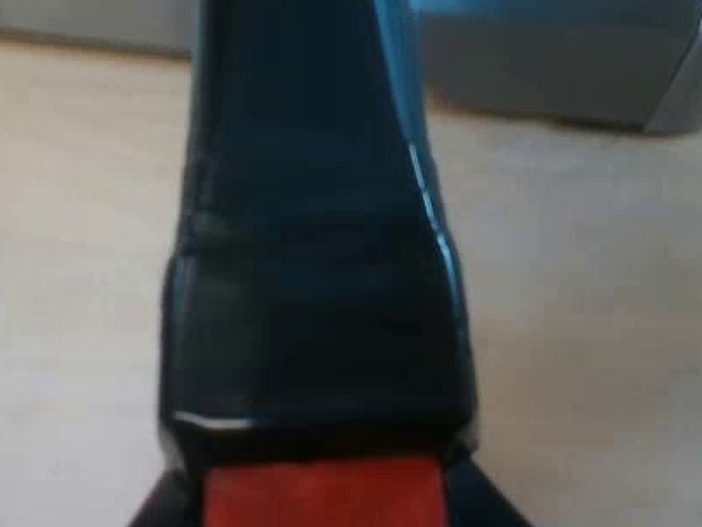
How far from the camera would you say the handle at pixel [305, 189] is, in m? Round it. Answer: 0.09 m
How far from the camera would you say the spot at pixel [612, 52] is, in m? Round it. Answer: 0.27 m
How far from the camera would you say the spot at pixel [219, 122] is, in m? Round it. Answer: 0.10 m
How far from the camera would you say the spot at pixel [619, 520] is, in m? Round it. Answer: 0.28 m
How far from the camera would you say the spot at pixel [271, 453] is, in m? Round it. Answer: 0.09 m
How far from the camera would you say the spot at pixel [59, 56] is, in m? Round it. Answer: 0.30 m
